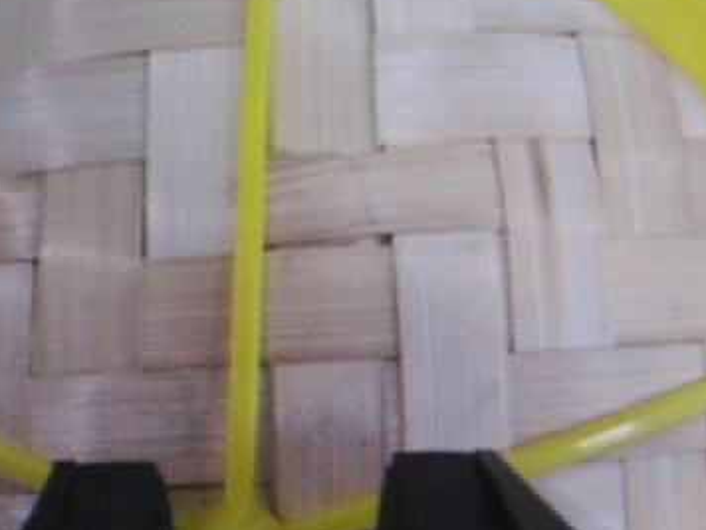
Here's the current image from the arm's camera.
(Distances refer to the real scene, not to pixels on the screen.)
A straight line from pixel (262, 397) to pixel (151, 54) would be 5.4 centimetres long.
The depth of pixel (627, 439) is 14.5 centimetres.
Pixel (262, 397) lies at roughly 13.4 centimetres from the camera.
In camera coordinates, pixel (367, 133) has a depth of 14.4 centimetres.
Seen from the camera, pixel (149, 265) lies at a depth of 13.8 centimetres.
